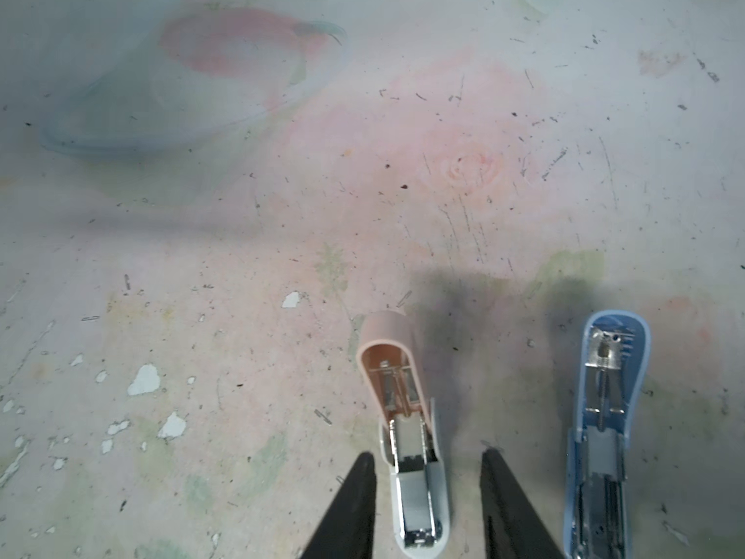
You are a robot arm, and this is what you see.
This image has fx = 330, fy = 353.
Q1. Filling the blank in 'the pink stapler @ <393, 368> is to the ___ of the blue stapler @ <611, 368>', which word makes it true, left or right?
A) right
B) left
A1. B)

Q2. With only rightward moves allowed in the camera's view, which of the blue stapler @ <611, 368> or the pink stapler @ <393, 368> should be moved to close the gap between them?
A) the pink stapler
B) the blue stapler
A2. A)

